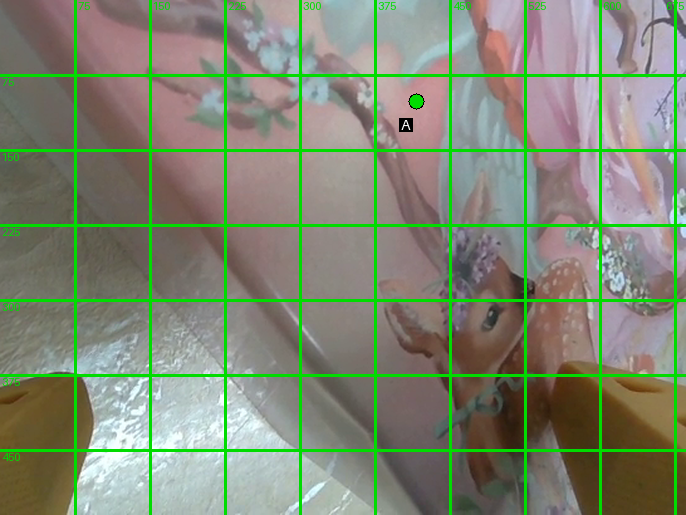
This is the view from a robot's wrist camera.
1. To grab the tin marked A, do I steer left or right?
right
